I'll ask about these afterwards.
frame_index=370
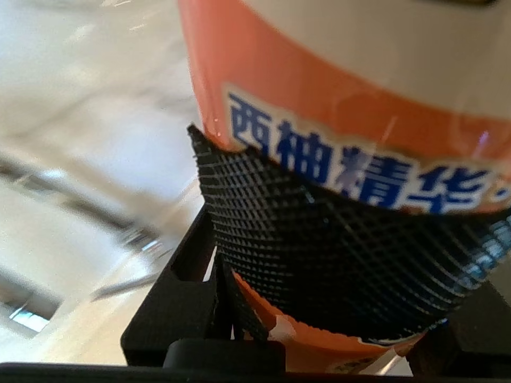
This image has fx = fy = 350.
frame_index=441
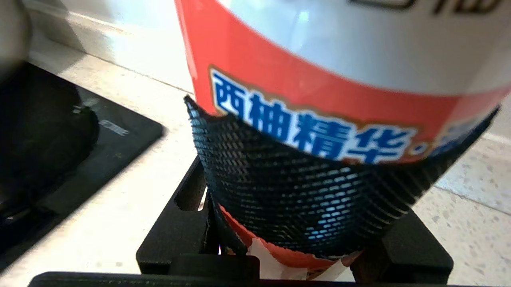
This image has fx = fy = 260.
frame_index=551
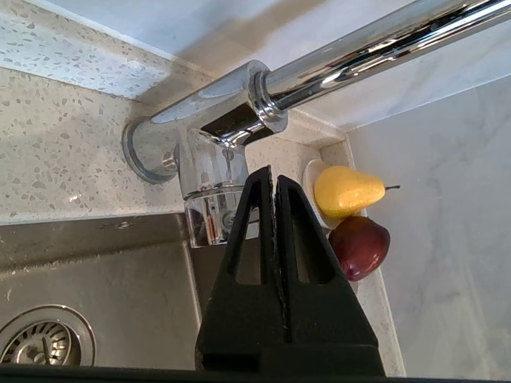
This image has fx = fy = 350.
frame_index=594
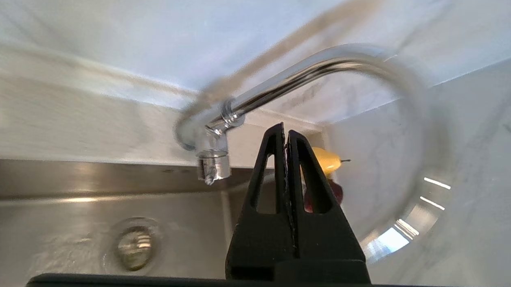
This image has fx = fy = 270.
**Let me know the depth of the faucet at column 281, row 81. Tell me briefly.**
The camera is 31.4 centimeters from the faucet at column 281, row 81.

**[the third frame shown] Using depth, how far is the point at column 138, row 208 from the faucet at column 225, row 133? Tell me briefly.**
They're about 9.0 centimeters apart.

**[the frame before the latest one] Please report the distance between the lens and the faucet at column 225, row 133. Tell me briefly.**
Close to 23.3 centimeters.

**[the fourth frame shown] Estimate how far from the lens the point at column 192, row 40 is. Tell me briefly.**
Roughly 31.4 centimeters.

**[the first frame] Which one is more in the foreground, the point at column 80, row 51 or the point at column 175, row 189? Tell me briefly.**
Looks like the point at column 80, row 51.

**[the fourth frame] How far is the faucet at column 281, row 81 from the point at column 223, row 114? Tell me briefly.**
Straight line: 10.2 centimeters.

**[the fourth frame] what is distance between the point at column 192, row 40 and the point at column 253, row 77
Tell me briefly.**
I'd say 11.7 centimeters.

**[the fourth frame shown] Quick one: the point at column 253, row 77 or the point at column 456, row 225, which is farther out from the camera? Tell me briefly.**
The point at column 456, row 225 is further away.

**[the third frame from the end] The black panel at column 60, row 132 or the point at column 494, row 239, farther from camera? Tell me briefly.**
The black panel at column 60, row 132 is deeper.

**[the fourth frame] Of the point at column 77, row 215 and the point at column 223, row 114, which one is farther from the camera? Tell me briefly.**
The point at column 77, row 215 is the farther one.

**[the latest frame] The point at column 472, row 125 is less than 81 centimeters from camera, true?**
yes

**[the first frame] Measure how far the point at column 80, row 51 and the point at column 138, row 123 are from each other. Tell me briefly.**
Best guess: 9.9 centimeters.

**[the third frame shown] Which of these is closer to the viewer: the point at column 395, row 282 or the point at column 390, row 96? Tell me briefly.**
The point at column 390, row 96 is closest.

